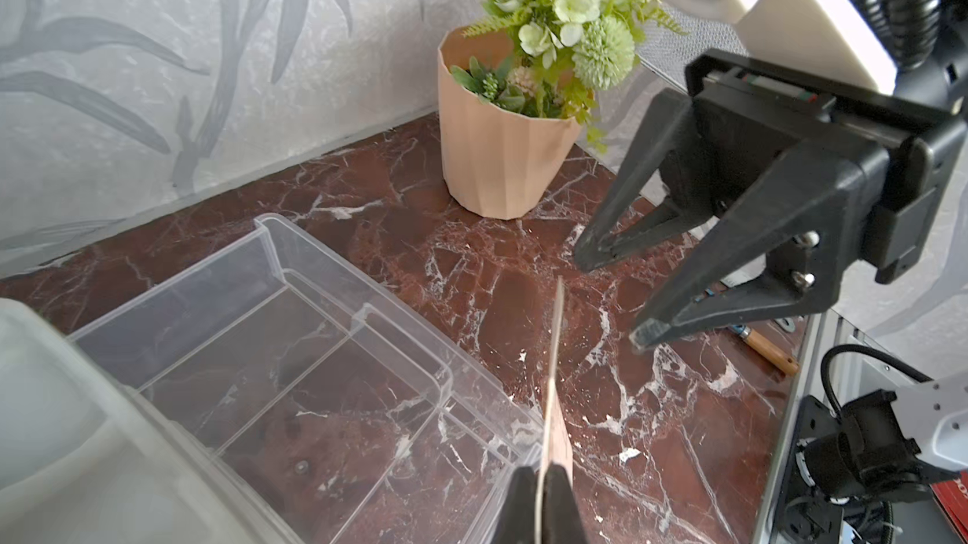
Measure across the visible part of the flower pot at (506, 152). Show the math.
Real size ≈ 17.1 cm
Edges: (440, 126), (573, 119)
Size in the image = √((573 − 440)² + (126 − 119)²) = 133 px
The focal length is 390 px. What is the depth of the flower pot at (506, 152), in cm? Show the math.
Depth = focal length × real size / size in the image = 390 × 17.1 / 133 = 50.1 cm
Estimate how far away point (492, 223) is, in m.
0.583
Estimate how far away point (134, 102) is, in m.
0.393
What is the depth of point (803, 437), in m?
0.504
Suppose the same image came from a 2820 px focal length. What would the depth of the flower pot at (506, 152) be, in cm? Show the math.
Depth = focal length × real size / size in the image = 2820 × 17.1 / 133 = 362.6 cm
